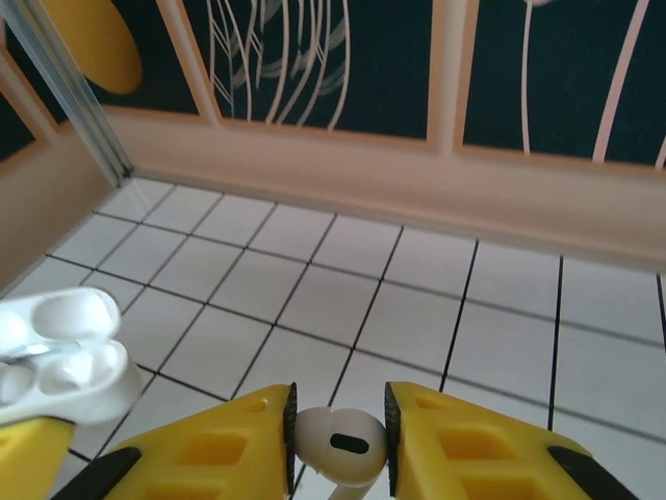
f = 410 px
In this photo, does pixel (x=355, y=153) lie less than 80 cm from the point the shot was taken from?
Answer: yes
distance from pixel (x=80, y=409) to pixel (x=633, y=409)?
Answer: approx 43.9 cm
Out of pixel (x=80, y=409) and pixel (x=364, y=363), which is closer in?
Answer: pixel (x=80, y=409)
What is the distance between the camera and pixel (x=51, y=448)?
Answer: Close to 14.8 cm.
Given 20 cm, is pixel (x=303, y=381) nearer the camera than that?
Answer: no
